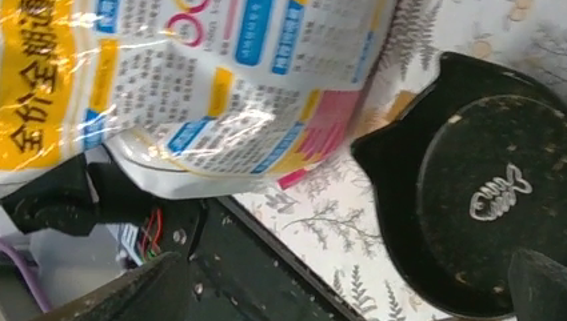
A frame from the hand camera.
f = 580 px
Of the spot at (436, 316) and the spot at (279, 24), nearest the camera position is the spot at (279, 24).
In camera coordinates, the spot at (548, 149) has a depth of 27.9 cm.
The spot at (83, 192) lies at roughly 53.3 cm from the camera.
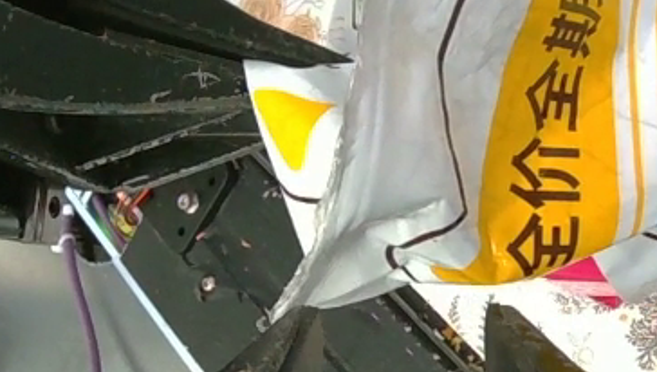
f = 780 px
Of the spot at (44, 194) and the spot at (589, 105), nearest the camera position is the spot at (589, 105).
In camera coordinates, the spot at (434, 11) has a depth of 15.0 cm.
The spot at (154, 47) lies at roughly 18.0 cm from the camera.
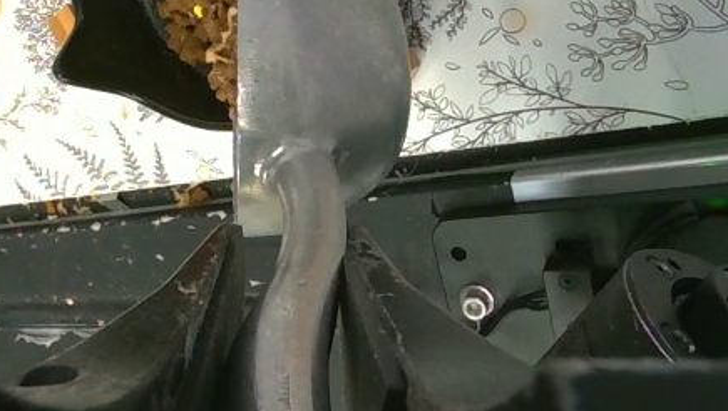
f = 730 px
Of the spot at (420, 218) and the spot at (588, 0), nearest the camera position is the spot at (588, 0).
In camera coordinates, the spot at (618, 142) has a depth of 27.0 cm.
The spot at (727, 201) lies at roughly 24.8 cm from the camera.
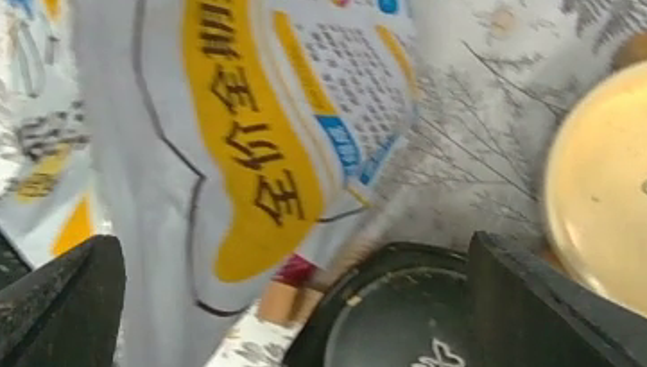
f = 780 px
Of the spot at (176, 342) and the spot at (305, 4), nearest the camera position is the spot at (176, 342).
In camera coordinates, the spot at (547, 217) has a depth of 36.5 cm.
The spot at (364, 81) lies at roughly 27.8 cm from the camera.
